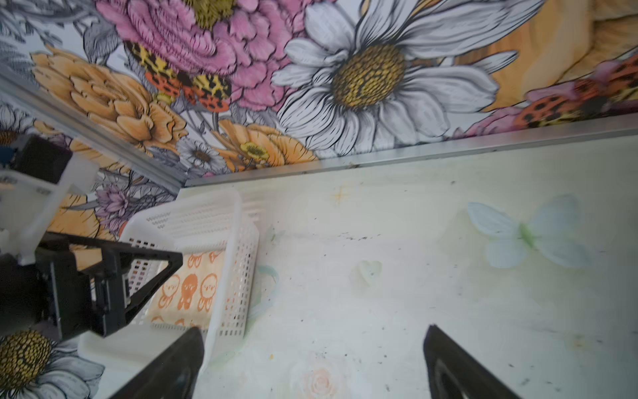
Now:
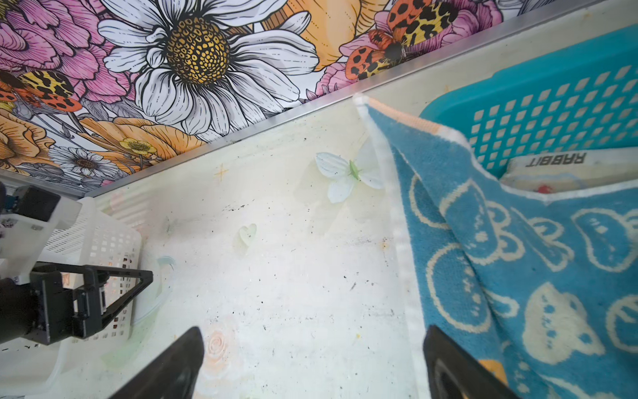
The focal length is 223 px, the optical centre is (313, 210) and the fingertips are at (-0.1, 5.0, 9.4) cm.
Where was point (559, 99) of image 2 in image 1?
out of view
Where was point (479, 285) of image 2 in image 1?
out of view
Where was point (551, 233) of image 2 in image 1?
out of view
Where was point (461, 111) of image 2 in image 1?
out of view
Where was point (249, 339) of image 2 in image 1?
[365, 393]
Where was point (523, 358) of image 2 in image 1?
out of view
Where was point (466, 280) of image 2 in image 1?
out of view
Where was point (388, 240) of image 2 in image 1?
[587, 340]
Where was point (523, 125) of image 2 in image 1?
out of view
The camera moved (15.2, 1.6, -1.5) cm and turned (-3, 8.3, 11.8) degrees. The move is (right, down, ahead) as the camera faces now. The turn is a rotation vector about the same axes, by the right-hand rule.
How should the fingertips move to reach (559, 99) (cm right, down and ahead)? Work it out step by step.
In image 1: out of view, so can't triangulate
Estimated depth ≈ 17.0 cm
Right of the camera ≈ 18.7 cm
Down from the camera ≈ -8.0 cm
Offset = (right, down, depth) - fingertips = (18.7, -8.0, 17.0) - (-0.1, 5.0, 9.4) = (18.8, -13.0, 7.6) cm
Between the fingers? no
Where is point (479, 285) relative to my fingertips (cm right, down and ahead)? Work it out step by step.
In image 1: out of view, so can't triangulate
Estimated depth ≈ 14.7 cm
Right of the camera ≈ 11.0 cm
Down from the camera ≈ 4.5 cm
Offset = (right, down, depth) - fingertips = (11.0, 4.5, 14.7) - (-0.1, 5.0, 9.4) = (11.1, -0.5, 5.3) cm
Between the fingers? no
